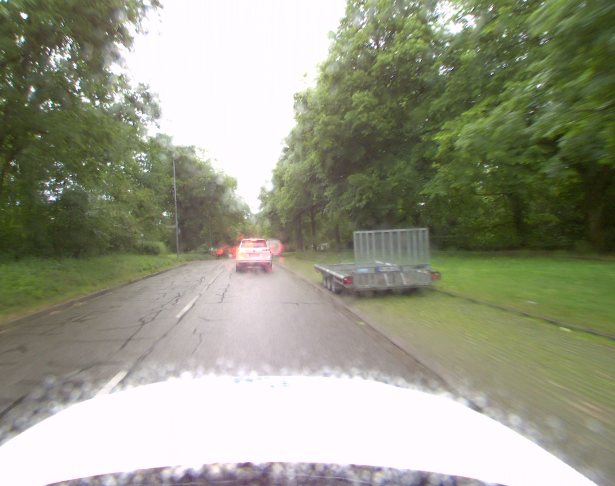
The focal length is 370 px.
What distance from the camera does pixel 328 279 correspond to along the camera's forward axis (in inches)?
439

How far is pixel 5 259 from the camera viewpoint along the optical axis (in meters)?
12.6

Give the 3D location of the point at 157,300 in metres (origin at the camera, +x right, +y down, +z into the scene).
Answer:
(-4.04, 1.53, 9.53)

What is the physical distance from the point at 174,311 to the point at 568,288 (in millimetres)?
8255

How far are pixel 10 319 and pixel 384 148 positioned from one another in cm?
1854

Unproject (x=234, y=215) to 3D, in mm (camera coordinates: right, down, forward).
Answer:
(-10427, -3861, 50722)

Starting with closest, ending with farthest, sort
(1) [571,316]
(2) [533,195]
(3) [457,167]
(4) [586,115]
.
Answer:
(1) [571,316] < (4) [586,115] < (3) [457,167] < (2) [533,195]

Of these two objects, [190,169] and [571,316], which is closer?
[571,316]

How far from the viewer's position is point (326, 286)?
1144 centimetres

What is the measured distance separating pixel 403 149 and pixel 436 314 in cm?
1602

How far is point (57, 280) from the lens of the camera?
10.7 meters

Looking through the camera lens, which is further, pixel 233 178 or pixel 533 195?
pixel 233 178

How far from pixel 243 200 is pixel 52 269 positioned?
4211cm

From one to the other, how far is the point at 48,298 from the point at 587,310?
1162 centimetres

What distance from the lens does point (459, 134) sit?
8.29 metres

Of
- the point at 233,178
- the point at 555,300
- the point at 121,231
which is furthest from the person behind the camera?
the point at 233,178

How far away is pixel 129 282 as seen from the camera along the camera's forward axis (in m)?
14.3

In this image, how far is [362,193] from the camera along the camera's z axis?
20.0 metres

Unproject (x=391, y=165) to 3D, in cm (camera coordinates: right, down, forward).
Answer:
(417, -399, 2016)

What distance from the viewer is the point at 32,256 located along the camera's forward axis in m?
14.1

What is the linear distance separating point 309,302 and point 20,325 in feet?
20.7

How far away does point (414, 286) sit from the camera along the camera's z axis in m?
10.5

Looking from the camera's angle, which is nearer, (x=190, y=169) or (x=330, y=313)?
(x=330, y=313)
